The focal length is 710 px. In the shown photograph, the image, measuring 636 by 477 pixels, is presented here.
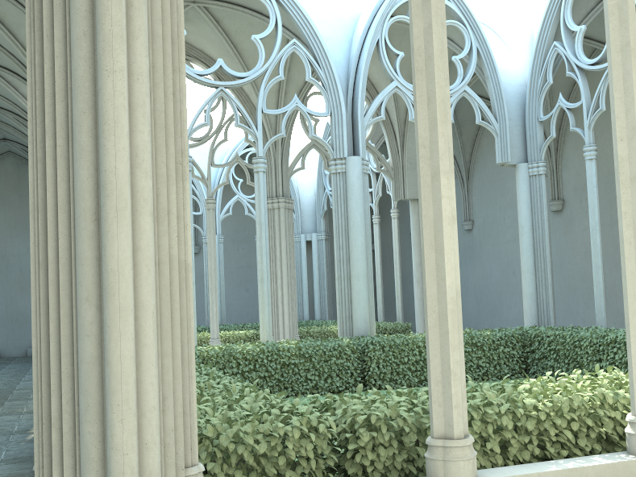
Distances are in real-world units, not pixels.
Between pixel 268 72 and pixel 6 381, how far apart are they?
9884mm

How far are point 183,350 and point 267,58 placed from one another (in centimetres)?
1382

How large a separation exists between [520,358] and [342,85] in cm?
580

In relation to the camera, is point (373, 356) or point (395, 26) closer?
point (373, 356)

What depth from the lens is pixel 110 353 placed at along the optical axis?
2.89 m

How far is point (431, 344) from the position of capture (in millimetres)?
3682

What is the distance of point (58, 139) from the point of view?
3080 millimetres

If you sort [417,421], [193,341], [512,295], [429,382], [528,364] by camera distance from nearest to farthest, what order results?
[193,341] → [429,382] → [417,421] → [528,364] → [512,295]

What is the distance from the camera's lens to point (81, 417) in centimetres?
294

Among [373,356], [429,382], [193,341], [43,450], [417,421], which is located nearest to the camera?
[43,450]

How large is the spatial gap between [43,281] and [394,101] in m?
15.4

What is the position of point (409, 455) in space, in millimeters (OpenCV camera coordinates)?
(512, 1221, 3989)

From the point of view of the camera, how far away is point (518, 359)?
12.3 m

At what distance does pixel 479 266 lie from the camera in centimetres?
2364

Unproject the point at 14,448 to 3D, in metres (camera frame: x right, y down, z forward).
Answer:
(-3.49, 2.41, 8.08)

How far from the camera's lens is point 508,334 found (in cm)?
1234

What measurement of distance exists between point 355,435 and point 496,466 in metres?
0.88

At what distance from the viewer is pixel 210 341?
16334 millimetres

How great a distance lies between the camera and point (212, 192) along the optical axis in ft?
54.9

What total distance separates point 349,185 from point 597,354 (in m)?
4.86

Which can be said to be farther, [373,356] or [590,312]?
[590,312]

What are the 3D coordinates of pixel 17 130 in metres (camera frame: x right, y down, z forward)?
(-9.65, -3.48, 22.88)
